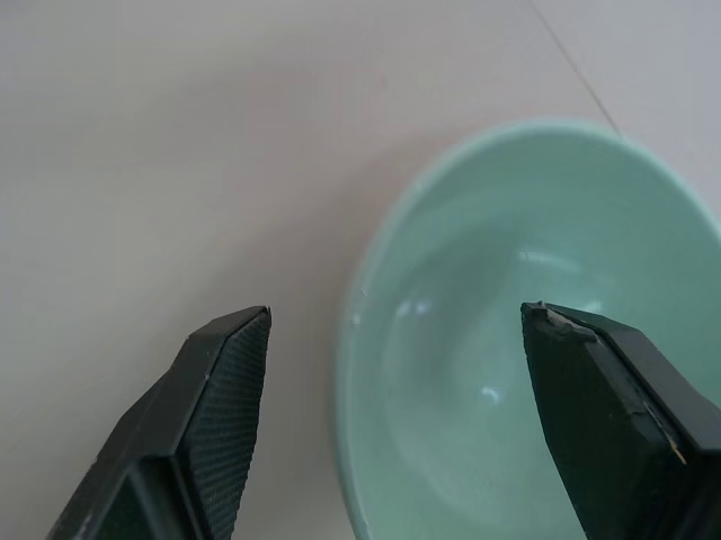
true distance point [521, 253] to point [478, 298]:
2.0 centimetres
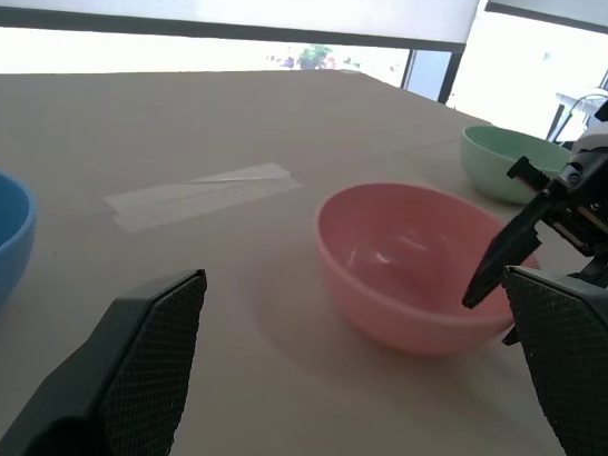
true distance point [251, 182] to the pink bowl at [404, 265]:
17.7 centimetres
